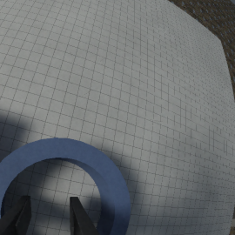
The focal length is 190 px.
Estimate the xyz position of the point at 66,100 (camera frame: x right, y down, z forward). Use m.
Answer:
(-0.041, -0.014, 0.148)

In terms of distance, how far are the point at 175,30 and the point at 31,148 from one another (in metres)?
0.266

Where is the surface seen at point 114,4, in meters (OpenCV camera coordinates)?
(0.004, -0.147, 0.216)

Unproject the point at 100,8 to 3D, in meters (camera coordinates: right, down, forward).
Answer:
(-0.014, -0.133, 0.202)

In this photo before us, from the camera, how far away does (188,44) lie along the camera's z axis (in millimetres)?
269

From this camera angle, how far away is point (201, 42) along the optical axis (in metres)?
0.296

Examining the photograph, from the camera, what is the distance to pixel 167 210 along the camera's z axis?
169mm

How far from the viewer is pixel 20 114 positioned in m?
0.127

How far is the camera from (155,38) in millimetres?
230

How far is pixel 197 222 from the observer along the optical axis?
0.187 metres

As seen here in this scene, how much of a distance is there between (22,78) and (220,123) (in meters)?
0.261

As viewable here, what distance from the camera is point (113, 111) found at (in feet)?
0.548

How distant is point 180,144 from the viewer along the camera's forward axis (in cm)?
19.8

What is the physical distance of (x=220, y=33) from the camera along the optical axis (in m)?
1.962

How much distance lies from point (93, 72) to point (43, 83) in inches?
1.90

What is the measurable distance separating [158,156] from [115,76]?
0.086m
